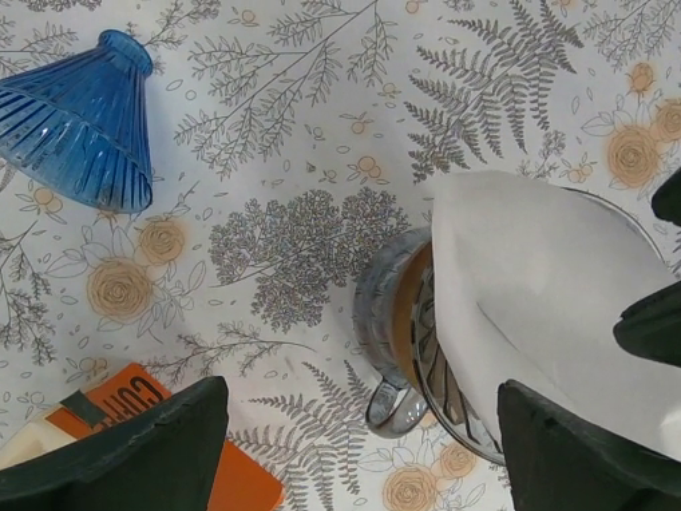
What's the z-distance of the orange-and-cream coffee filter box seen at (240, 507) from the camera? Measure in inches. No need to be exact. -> The orange-and-cream coffee filter box has a depth from the camera of 11 in.
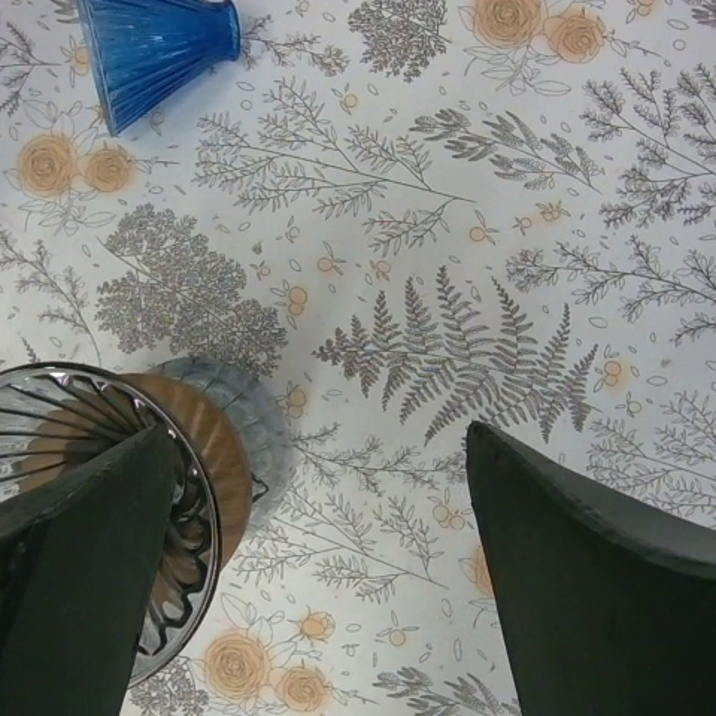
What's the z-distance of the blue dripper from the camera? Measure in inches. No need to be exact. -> The blue dripper has a depth from the camera of 12 in.
